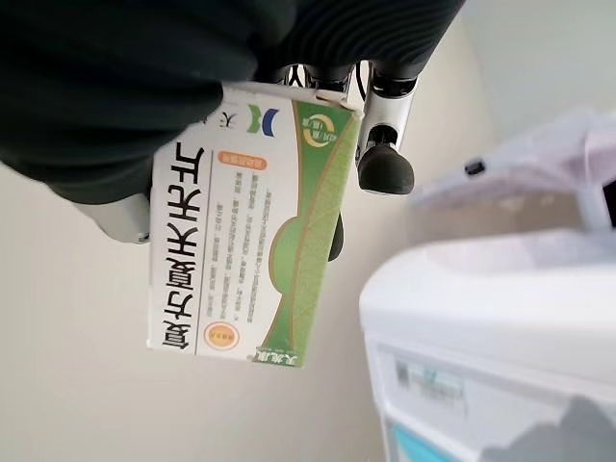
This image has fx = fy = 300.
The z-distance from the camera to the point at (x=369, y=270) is 23 in.
